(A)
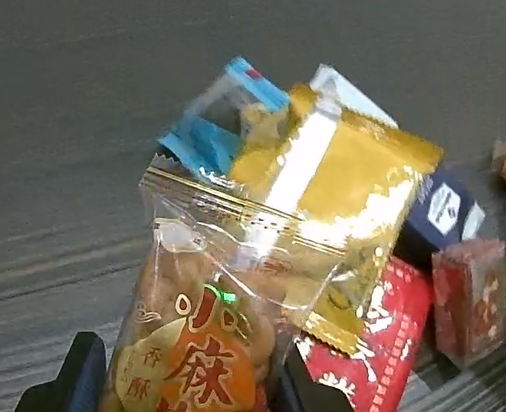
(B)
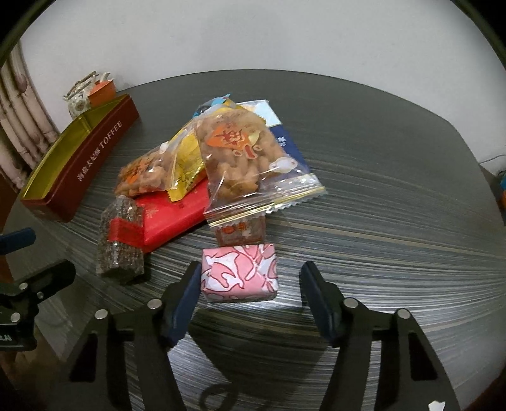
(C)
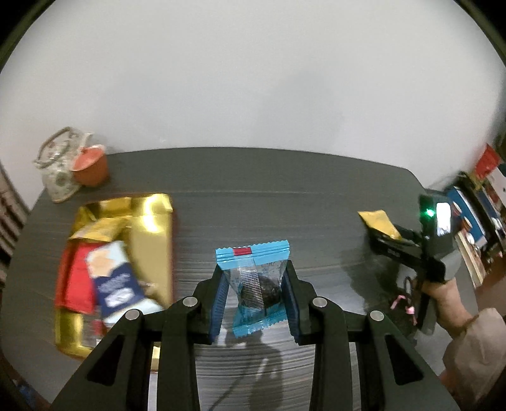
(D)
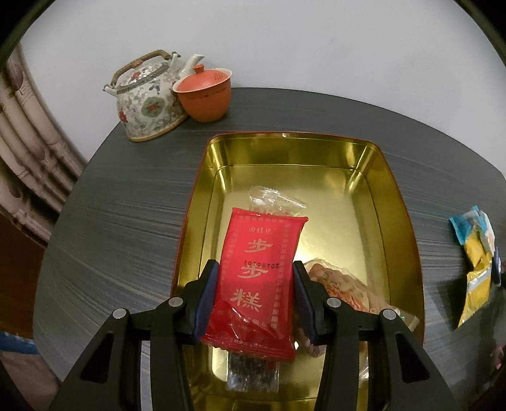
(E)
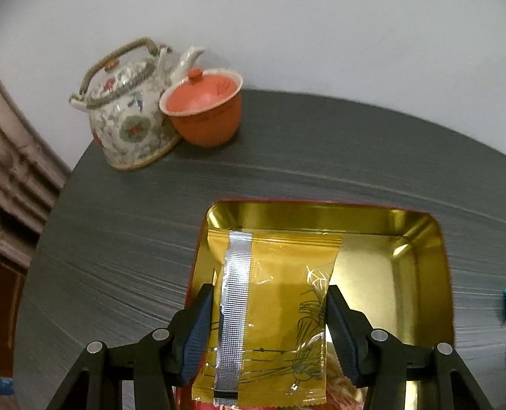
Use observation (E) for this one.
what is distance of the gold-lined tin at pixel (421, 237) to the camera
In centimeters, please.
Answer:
15.6 centimeters
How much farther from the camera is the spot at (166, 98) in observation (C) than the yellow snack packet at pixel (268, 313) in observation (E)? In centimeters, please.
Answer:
24.6 centimeters
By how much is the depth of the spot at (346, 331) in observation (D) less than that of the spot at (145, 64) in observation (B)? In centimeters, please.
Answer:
31.0 centimeters
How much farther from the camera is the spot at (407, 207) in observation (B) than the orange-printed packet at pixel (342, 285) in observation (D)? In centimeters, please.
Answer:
4.0 centimeters
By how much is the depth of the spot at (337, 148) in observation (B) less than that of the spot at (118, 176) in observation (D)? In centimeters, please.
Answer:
3.9 centimeters
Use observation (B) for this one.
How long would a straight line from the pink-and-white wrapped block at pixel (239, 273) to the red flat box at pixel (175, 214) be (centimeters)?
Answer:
7.4 centimeters
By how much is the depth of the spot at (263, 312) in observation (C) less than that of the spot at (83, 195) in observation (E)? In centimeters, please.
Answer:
16.6 centimeters
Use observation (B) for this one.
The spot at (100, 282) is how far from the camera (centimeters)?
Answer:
13.5 centimeters
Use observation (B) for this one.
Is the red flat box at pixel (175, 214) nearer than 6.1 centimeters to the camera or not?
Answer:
No
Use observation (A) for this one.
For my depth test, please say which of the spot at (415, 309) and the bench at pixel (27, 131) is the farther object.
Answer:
The bench at pixel (27, 131)
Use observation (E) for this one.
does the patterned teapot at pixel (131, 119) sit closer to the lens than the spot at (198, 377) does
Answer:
No
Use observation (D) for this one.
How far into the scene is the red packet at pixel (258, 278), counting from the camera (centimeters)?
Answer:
11.0 centimeters
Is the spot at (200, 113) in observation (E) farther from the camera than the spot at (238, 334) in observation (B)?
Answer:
Yes
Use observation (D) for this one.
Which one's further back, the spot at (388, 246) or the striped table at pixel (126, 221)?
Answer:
The striped table at pixel (126, 221)
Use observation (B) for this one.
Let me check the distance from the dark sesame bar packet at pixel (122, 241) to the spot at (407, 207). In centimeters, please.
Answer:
25.7 centimeters
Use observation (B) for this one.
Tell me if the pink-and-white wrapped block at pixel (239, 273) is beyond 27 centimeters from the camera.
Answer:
No
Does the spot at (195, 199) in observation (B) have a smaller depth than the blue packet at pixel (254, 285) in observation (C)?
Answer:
No
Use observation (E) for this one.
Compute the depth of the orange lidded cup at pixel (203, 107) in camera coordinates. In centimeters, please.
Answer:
20.6 centimeters
